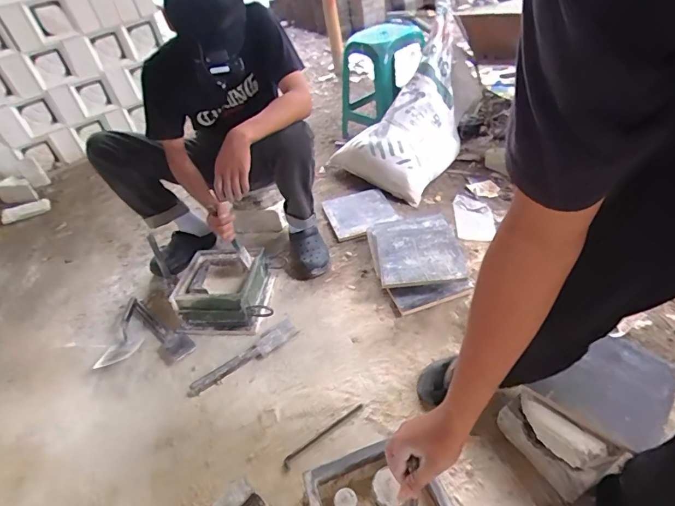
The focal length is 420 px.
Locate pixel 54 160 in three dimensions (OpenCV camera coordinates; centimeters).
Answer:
(-125.9, -41.4, 186.6)

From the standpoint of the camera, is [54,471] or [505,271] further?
[54,471]

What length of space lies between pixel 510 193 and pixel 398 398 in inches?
38.85

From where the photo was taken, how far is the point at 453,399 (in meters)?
0.499

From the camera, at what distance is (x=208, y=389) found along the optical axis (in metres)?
1.088

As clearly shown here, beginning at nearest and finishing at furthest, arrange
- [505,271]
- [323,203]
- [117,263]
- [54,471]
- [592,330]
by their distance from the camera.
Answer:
[505,271]
[592,330]
[54,471]
[117,263]
[323,203]

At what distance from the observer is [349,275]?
4.511 ft

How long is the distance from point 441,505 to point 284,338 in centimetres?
59.2

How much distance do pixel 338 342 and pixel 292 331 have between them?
0.453 ft

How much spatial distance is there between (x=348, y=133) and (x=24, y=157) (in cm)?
148.0

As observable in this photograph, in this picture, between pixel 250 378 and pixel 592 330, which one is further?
pixel 250 378

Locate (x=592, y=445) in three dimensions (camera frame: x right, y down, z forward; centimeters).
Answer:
(47.3, 35.8, 78.0)

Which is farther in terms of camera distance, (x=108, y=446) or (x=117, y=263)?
(x=117, y=263)

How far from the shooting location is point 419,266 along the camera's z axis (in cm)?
124.5

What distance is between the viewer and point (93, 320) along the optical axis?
1.272 meters

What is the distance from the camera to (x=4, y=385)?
44.65 inches

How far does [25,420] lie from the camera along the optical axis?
1052 millimetres

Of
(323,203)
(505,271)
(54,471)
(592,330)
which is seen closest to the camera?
(505,271)

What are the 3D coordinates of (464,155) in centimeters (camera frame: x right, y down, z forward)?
(56.2, -43.1, 185.7)

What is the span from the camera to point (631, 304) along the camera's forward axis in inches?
22.09

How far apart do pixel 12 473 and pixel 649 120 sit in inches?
50.78

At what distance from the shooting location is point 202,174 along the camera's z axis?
50.83 inches

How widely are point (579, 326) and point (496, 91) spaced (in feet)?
6.707
